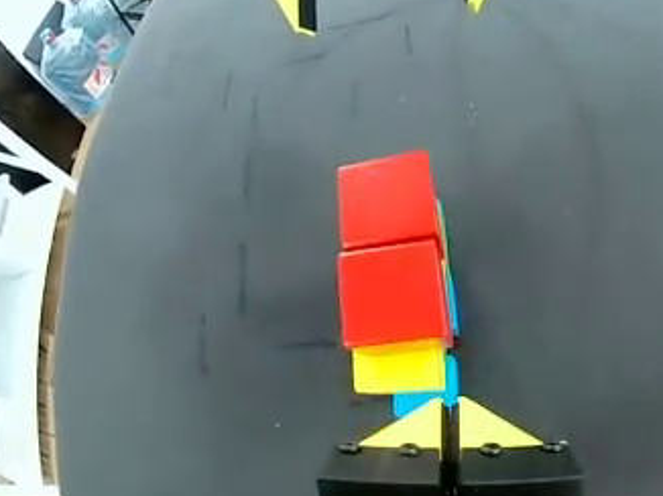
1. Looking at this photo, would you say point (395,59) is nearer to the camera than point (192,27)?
yes
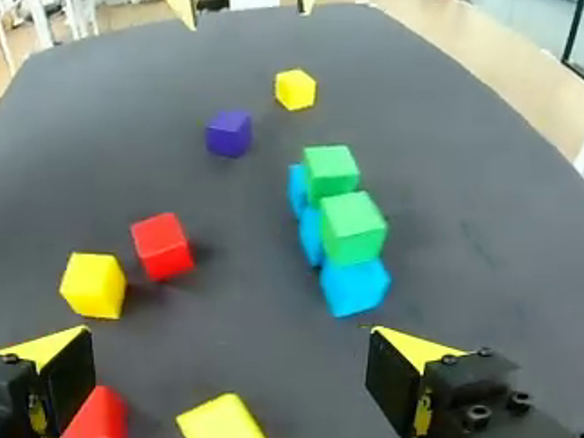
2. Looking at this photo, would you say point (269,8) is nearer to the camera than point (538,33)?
yes
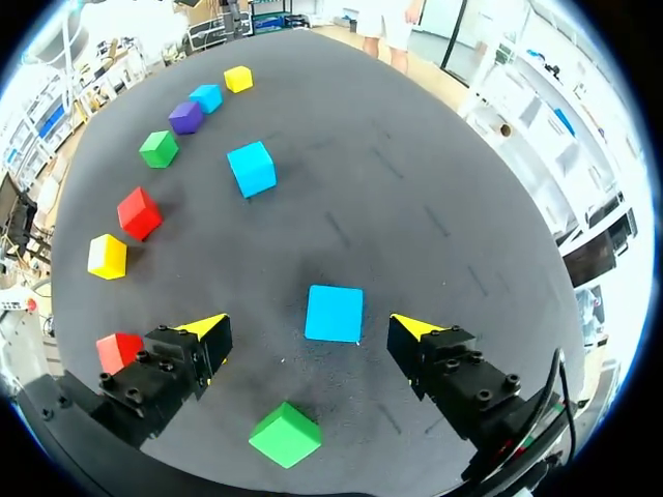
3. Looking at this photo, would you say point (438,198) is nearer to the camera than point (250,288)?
no
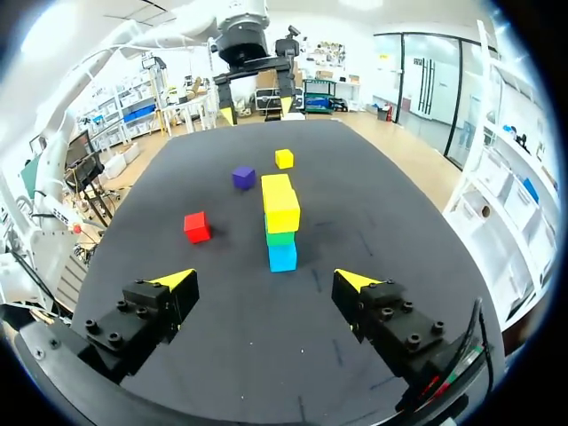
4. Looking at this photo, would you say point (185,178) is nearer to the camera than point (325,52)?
yes
